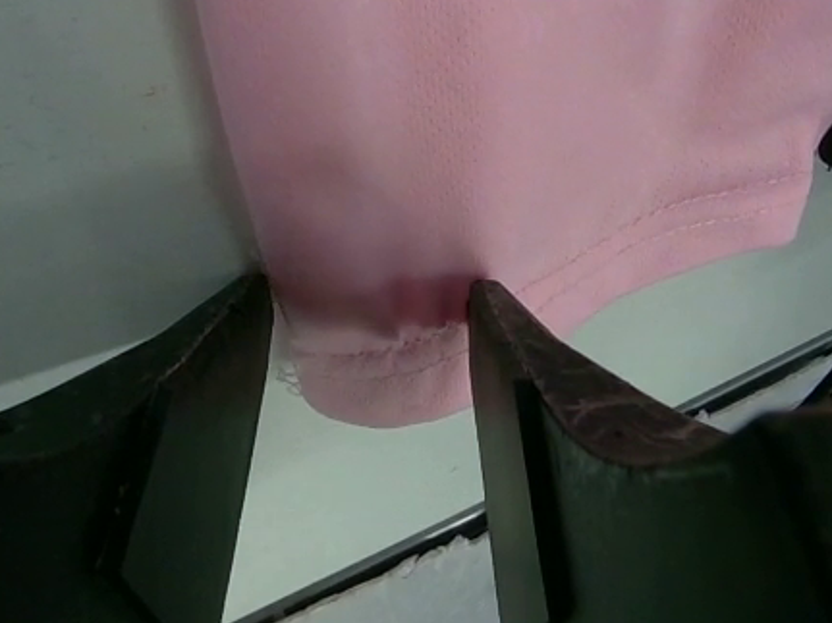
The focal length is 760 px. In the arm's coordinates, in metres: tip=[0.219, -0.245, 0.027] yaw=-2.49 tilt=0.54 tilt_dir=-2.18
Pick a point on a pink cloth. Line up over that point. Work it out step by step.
Pink cloth: at (547, 0)
Spot straight below the gripper: (360, 287)
Error right in the picture: about 0.039 m
Error up in the picture: about 0.051 m
Picture right, in the arm's axes = (cos(yaw), sin(yaw)) = (cos(-2.49), sin(-2.49)) = (-0.795, -0.606)
Picture up, in the arm's axes = (-sin(yaw), cos(yaw)) = (0.606, -0.795)
Move = error right * picture right + error up * picture up = 0.039 * (-0.795, -0.606) + 0.051 * (0.606, -0.795) = (0.000, -0.064) m
Target = tip + move = (0.219, -0.245) + (0.000, -0.064) = (0.219, -0.309) m
Length of the move = sqrt(0.000^2 + (-0.064)^2) = 0.064 m
Lined up to begin with (within 0.02 m)? 0.064 >= 0.02, so no
